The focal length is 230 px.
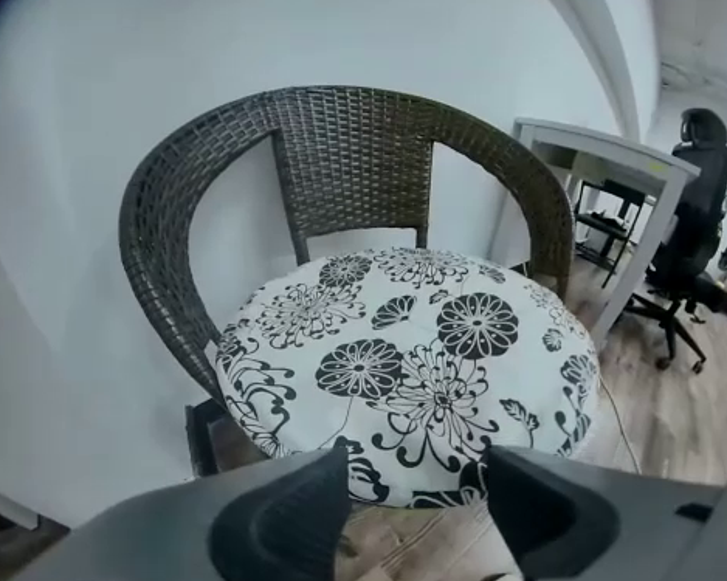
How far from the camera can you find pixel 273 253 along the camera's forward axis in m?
0.468

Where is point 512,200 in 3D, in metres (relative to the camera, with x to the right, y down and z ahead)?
(0.543, -0.366, 0.766)

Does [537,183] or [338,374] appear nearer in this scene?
[338,374]

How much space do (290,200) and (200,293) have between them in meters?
0.248

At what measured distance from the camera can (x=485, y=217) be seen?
0.791 metres

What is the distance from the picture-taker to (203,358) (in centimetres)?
17.6

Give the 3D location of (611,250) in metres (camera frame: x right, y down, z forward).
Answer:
(2.200, -0.487, 1.422)

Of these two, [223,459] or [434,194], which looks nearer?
[223,459]

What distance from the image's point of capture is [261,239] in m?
0.444

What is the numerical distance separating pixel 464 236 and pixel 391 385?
74.9 centimetres

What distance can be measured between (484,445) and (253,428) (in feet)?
0.516

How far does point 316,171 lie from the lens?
1.250 ft

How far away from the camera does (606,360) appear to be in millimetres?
614

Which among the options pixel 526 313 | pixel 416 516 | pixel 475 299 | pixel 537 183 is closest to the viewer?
pixel 526 313

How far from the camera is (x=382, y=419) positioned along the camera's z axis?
0.137 m

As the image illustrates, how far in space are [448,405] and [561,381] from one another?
0.096 metres

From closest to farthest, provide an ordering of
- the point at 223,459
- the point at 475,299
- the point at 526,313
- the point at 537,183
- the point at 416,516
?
the point at 526,313 → the point at 475,299 → the point at 537,183 → the point at 416,516 → the point at 223,459

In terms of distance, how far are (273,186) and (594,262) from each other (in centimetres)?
238.1

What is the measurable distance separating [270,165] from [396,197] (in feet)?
0.739

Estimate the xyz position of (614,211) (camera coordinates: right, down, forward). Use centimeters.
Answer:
(208.2, -81.4, 130.3)

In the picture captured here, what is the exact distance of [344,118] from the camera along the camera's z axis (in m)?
0.377

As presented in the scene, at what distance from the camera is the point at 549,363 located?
14.6 cm
